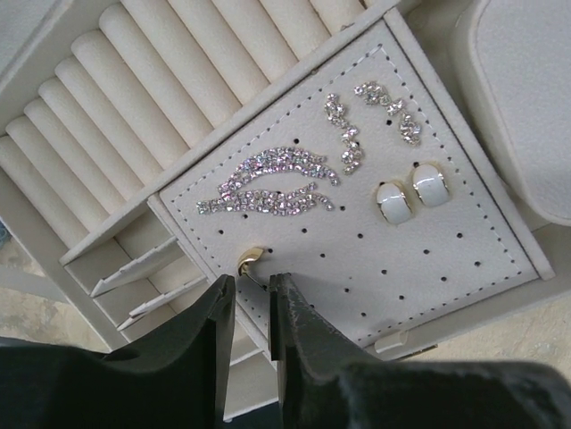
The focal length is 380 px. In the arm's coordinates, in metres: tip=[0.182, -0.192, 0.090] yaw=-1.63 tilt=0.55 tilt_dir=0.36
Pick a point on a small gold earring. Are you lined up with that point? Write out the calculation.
Small gold earring: at (252, 258)
Going straight down, the gripper lands at: (260, 278)
Error right in the picture ≈ -0.003 m
Error up in the picture ≈ 0.009 m
Picture right, in the arm's axes = (cos(yaw), sin(yaw)) = (cos(-1.63), sin(-1.63)) = (-0.059, -0.998)
Picture up, in the arm's axes = (-sin(yaw), cos(yaw)) = (0.998, -0.059)
Move = error right * picture right + error up * picture up = -0.003 * (-0.059, -0.998) + 0.009 * (0.998, -0.059) = (0.009, 0.002) m
New position = tip + move = (0.182, -0.192) + (0.009, 0.002) = (0.191, -0.190) m
Distance to move = sqrt(0.009^2 + 0.002^2) = 0.009 m
Lined up (within 0.02 m)? 0.009 < 0.02, so yes
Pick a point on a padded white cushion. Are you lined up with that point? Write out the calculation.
Padded white cushion: at (563, 107)
Going straight down, the gripper lands at: (260, 278)
Error right in the picture ≈ 0.087 m
Error up in the picture ≈ 0.067 m
Picture right, in the arm's axes = (cos(yaw), sin(yaw)) = (cos(-1.63), sin(-1.63)) = (-0.059, -0.998)
Picture up, in the arm's axes = (-sin(yaw), cos(yaw)) = (0.998, -0.059)
Move = error right * picture right + error up * picture up = 0.087 * (-0.059, -0.998) + 0.067 * (0.998, -0.059) = (0.062, -0.091) m
New position = tip + move = (0.182, -0.192) + (0.062, -0.091) = (0.244, -0.283) m
Distance to move = sqrt(0.062^2 + (-0.091)^2) = 0.110 m
Lined up (within 0.02 m)? 0.110 >= 0.02, so no
